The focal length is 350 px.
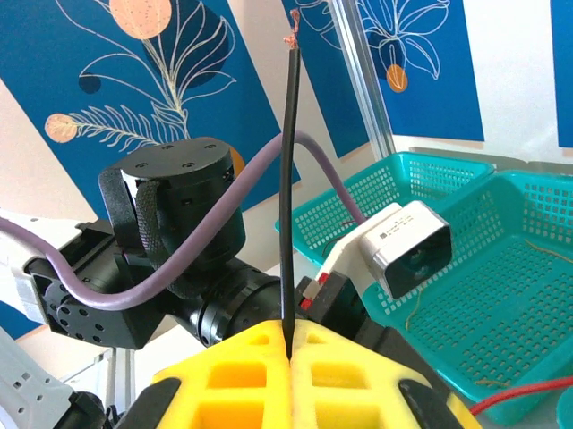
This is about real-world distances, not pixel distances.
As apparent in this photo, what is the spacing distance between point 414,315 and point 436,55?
1.502 ft

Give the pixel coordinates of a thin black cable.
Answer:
(287, 170)

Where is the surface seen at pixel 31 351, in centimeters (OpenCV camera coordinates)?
(-49.7, 27.0, 68.4)

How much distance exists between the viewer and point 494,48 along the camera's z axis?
1.748 feet

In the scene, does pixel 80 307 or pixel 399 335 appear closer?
pixel 399 335

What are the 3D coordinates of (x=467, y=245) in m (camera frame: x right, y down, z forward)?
(0.292, 0.049, 0.558)

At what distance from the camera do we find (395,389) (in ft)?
0.201

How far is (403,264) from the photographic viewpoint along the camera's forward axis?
182 millimetres

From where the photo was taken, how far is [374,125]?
2.784 feet

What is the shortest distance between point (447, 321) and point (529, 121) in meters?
0.338

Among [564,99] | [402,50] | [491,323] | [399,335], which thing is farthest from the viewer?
[402,50]

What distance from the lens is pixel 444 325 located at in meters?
0.478

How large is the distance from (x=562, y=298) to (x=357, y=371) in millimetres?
509

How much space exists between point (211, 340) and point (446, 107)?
65.6 centimetres

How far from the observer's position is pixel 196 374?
6.6cm

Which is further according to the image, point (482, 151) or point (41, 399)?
point (482, 151)

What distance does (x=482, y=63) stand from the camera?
0.564 meters

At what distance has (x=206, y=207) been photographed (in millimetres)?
173
